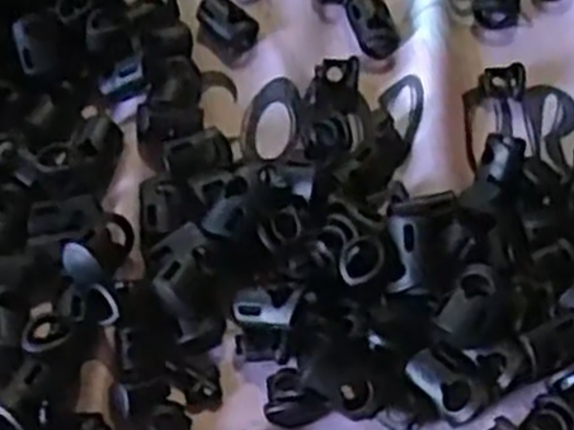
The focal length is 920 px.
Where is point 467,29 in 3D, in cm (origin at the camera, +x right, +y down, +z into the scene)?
(6.0, -6.2, 31.2)

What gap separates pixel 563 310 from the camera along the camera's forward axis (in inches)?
9.59

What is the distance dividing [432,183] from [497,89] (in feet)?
0.149

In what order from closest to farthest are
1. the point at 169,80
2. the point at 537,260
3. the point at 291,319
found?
the point at 291,319 < the point at 537,260 < the point at 169,80

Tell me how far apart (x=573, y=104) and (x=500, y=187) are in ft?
0.181

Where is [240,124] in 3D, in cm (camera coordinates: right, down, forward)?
(-1.4, -2.8, 28.5)

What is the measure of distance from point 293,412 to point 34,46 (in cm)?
13.8

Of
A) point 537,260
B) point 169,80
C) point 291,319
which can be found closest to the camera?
point 291,319

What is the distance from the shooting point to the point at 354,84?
0.966 feet

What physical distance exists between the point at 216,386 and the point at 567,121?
0.463ft

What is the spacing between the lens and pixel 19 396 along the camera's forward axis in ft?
0.690

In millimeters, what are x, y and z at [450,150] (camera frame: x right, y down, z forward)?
(49, -19, 279)

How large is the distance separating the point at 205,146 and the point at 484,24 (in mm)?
111

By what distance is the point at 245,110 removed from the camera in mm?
289

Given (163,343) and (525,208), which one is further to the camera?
(525,208)

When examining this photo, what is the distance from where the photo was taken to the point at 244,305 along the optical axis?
0.234m

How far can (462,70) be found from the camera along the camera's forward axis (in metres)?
0.300

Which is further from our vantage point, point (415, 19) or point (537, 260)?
point (415, 19)

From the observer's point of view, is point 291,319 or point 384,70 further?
point 384,70

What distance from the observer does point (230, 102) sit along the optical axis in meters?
0.292

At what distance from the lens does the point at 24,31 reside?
0.279m

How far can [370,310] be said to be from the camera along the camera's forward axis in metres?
0.241

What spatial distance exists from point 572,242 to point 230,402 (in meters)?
0.102
